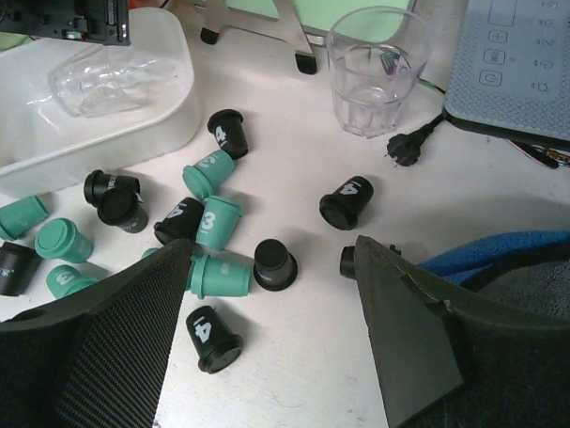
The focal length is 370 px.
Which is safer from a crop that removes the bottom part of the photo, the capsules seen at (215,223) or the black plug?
the black plug

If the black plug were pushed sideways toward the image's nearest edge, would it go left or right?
right

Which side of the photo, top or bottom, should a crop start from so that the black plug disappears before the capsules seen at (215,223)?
top

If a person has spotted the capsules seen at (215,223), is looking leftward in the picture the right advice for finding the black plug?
no

